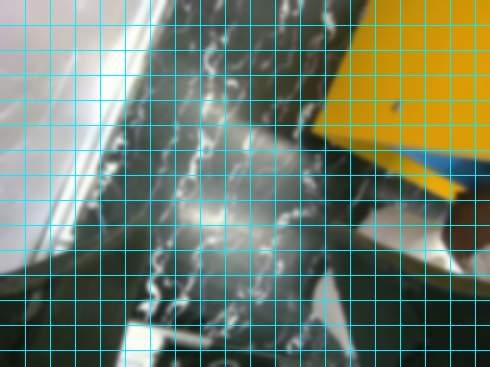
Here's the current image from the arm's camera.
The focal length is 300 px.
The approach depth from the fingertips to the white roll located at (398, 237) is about 12.7 cm.
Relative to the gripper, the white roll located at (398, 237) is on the right.
